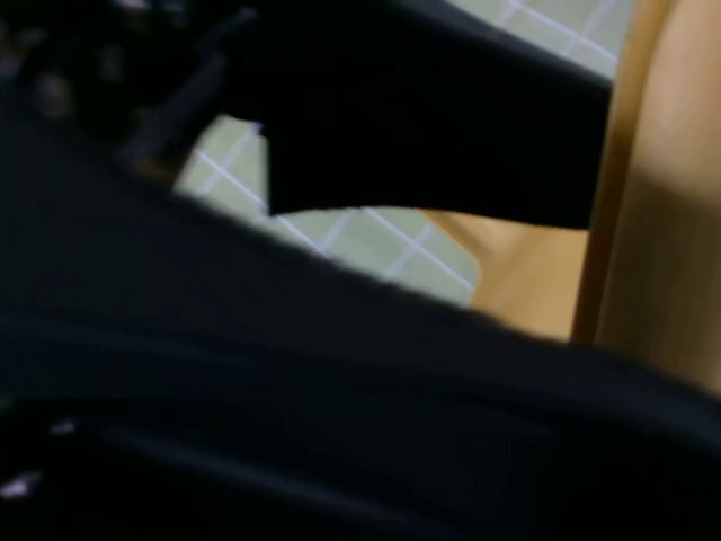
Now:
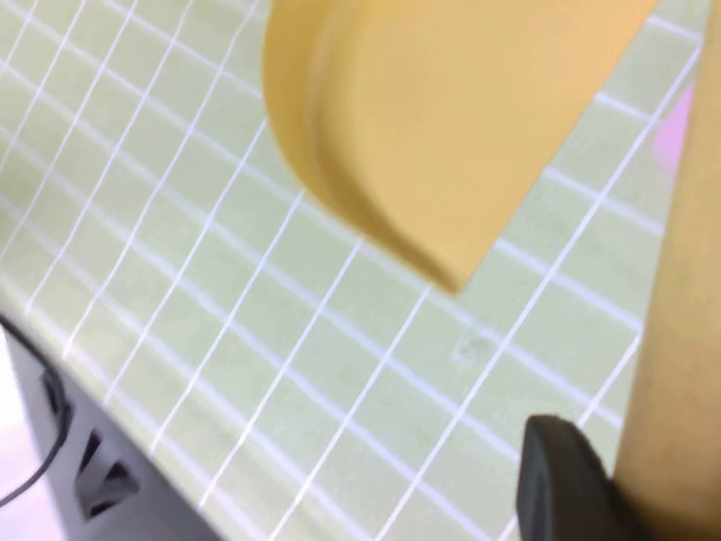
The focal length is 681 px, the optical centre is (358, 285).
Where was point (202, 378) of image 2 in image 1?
out of view
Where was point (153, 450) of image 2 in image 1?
out of view
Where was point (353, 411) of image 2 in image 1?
out of view
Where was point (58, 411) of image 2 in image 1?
out of view
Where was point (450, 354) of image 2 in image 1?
out of view
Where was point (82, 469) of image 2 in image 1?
out of view
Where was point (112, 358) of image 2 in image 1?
out of view
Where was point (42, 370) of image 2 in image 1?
out of view
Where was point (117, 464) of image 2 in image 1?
out of view
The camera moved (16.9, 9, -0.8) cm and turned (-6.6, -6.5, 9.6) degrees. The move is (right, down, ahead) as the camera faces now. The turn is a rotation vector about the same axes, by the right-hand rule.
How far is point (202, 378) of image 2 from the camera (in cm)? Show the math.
Same point in image 1: out of view, so can't triangulate
Depth by eye ≈ 40.0 cm
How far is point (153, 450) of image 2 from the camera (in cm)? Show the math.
Same point in image 1: out of view, so can't triangulate
Depth by eye ≈ 41.0 cm
